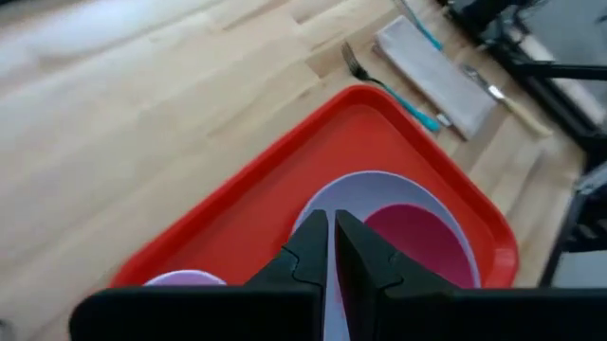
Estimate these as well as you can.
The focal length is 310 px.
### Out of pixel (280, 42) and pixel (185, 111), which is closer in?
It looks like pixel (185, 111) is nearer.

### Kindly provide the distance between pixel (244, 170) and pixel (563, 217).
Approximately 570 millimetres.

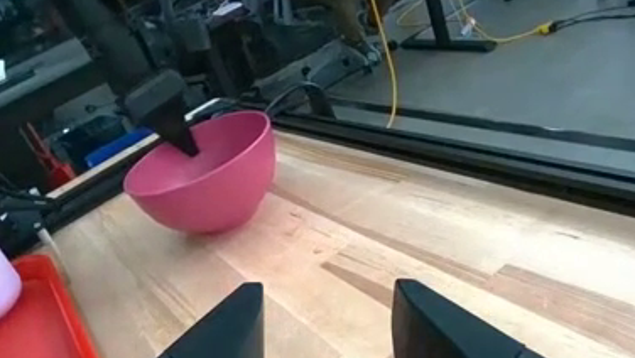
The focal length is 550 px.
### Out of pixel (37, 176) and pixel (559, 107), which is closer in?
It looks like pixel (37, 176) is nearer.

### Kindly provide the distance between pixel (559, 107) and pixel (573, 233).
Approximately 2459 millimetres.

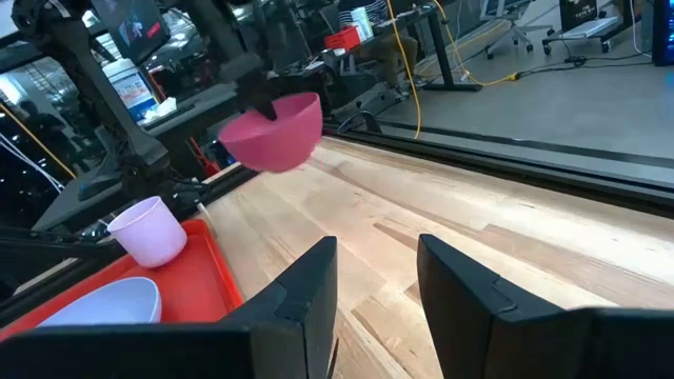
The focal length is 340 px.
### Out of pixel (413, 110) and pixel (625, 147), which is closer in?
It looks like pixel (625, 147) is nearer.

### Kindly provide the distance between pixel (403, 40) and pixel (625, 147).
Approximately 2144 millimetres.

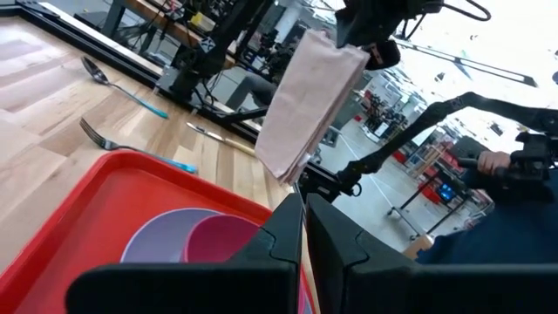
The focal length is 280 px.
### Out of pixel (73, 74) and pixel (545, 16), which is closer in?
It looks like pixel (73, 74) is nearer.

### Kindly provide the distance between pixel (100, 124) and pixel (73, 74).
Approximately 170 millimetres.

